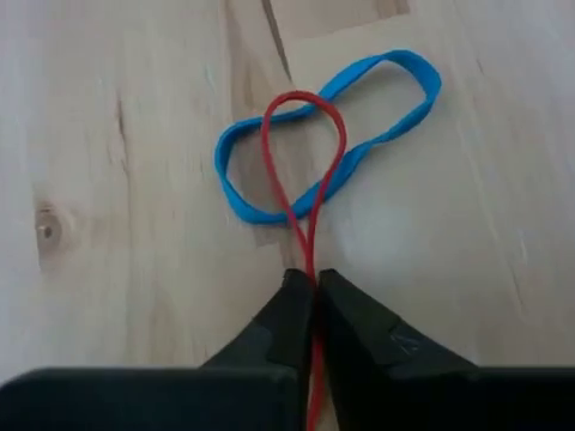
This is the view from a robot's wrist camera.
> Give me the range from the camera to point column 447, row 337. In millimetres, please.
about 106 millimetres
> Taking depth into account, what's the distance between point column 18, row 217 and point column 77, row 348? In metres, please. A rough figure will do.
about 0.04 metres
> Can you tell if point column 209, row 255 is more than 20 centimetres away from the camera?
no
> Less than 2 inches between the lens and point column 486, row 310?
no
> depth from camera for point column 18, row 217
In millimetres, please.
about 117 millimetres
